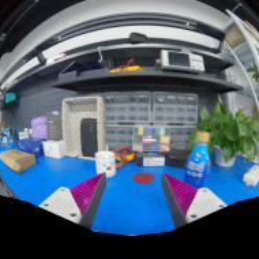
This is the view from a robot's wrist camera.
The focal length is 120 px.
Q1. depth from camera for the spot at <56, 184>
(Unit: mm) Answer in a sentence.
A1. The range from the camera to the spot at <56, 184> is 358 millimetres.

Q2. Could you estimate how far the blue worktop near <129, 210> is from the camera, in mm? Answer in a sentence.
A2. From the lens, the blue worktop near <129, 210> is about 281 millimetres away.

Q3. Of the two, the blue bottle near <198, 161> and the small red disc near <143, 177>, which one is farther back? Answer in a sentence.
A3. Between the blue bottle near <198, 161> and the small red disc near <143, 177>, the more distant from the lens is the small red disc.

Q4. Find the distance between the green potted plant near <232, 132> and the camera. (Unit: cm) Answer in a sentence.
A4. In camera coordinates, the green potted plant near <232, 132> has a depth of 32.0 centimetres.

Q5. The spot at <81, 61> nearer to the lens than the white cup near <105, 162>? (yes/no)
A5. No

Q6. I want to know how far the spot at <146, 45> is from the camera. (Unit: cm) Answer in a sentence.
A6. The range from the camera to the spot at <146, 45> is 56.1 centimetres.

